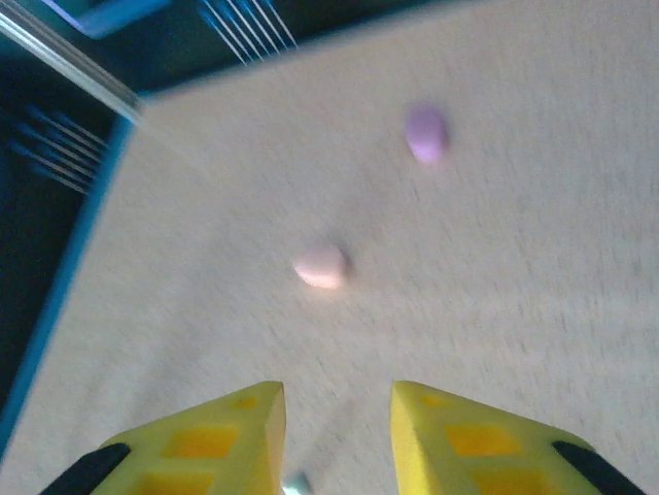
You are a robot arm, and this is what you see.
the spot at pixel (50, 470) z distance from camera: 0.546 m.
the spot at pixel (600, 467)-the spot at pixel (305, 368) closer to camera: The spot at pixel (600, 467).
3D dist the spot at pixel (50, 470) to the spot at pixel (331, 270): 0.494 m.
